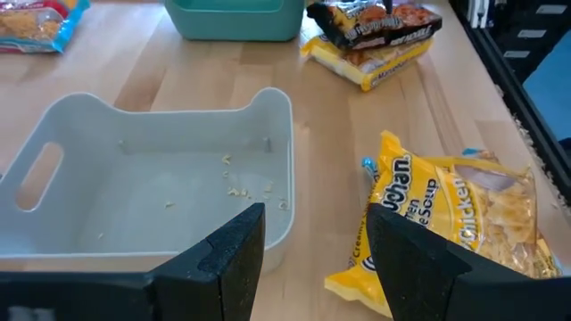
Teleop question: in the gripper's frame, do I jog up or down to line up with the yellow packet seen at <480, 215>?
Down
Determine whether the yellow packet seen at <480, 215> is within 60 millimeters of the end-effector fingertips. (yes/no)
No
